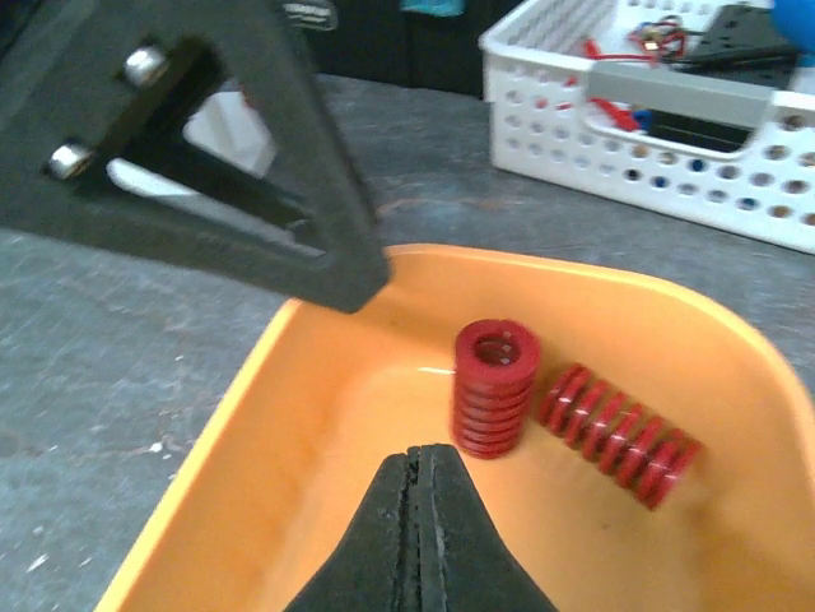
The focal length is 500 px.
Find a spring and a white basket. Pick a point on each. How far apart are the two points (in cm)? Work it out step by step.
Spring: at (632, 445), depth ≈ 16.9 cm
White basket: at (553, 137), depth ≈ 28.1 cm
Gap in the image plane ≈ 14.4 cm
Depth gap = 28.1 − 16.9 = 11.2 cm
Total distance = √(gap in the image plane² + depth gap²) = √(14.4² + 11.2²) = 18.2 cm
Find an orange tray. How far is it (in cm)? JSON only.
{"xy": [335, 392], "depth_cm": 20.5}
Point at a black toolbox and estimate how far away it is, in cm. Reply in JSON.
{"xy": [361, 38], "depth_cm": 38.7}
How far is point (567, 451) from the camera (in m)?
0.193
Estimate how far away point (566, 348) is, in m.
0.193
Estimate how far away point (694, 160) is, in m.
0.255
